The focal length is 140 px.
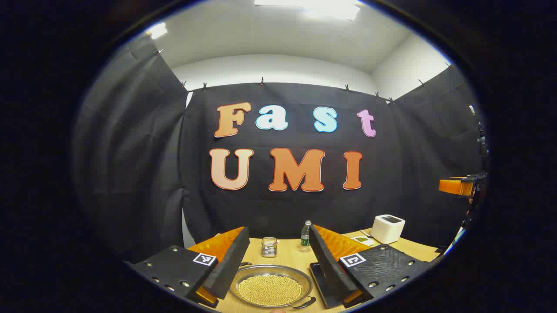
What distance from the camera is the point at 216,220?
86.9cm

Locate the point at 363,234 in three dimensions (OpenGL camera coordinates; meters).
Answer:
(0.558, -0.570, -0.660)

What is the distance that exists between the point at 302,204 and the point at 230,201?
0.49m

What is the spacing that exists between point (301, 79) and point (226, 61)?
931 millimetres

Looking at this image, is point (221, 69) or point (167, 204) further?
point (221, 69)

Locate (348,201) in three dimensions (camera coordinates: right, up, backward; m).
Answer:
(0.480, -0.334, -0.824)

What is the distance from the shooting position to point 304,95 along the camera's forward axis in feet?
3.09

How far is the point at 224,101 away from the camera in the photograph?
925 mm

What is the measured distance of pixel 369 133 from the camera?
913 mm

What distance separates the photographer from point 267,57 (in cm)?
120.3

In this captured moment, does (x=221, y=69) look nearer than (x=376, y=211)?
No

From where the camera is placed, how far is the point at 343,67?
1228mm

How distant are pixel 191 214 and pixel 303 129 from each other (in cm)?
106.2

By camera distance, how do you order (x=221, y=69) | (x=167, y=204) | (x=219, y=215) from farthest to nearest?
(x=221, y=69)
(x=219, y=215)
(x=167, y=204)

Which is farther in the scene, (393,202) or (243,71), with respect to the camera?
(243,71)

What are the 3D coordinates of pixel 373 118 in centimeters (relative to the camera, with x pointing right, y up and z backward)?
(78.5, 38.2, -91.5)

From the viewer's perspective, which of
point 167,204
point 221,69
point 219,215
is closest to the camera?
point 167,204

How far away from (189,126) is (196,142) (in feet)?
0.57

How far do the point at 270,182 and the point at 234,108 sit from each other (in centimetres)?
66.1

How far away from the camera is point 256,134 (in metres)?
0.91

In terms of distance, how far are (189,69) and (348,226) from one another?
246.7cm

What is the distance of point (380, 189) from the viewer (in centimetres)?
83.4

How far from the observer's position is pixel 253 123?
919 millimetres
